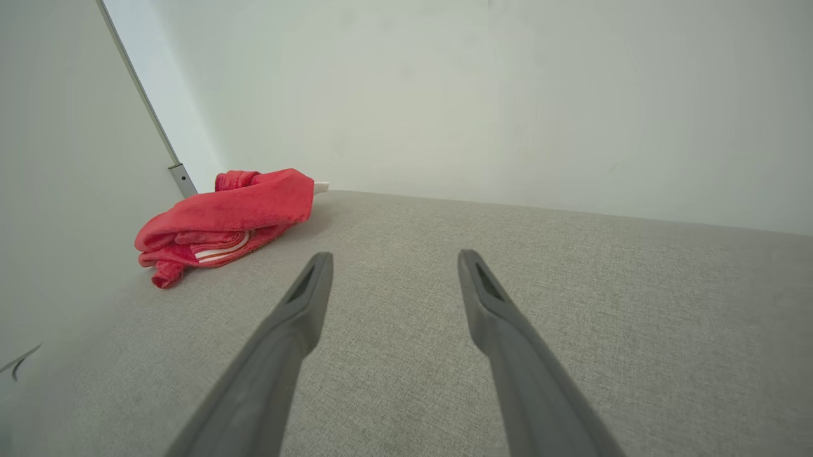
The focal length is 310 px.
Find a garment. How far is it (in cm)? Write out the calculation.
Pixel: (228, 219)
Opposite edges: (212, 192), (248, 253)
Size in pixels = sqrt((248 - 212)^2 + (253 - 192)^2) = 71 px
True size ≈ 8.1 cm
Depth = focal length * true size / size in pixels = 310 * 8.1 / 71 = 35.4 cm
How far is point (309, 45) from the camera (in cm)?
65.5
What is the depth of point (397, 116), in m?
0.625
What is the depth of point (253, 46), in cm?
73.9
